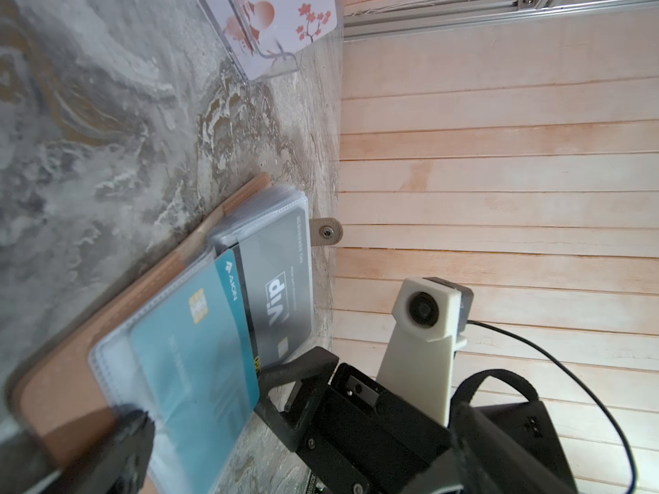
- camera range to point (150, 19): 9.6 centimetres
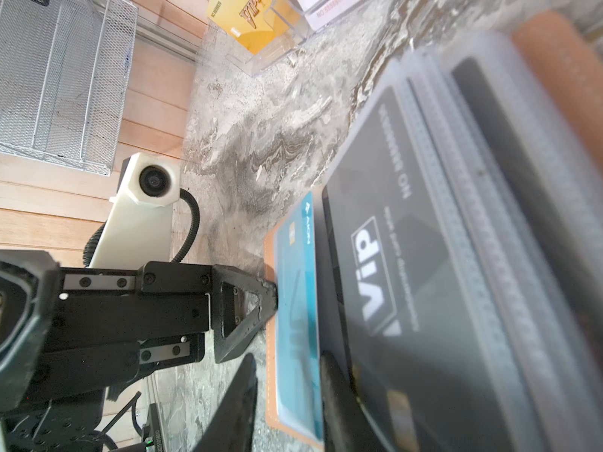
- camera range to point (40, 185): 50.9 centimetres
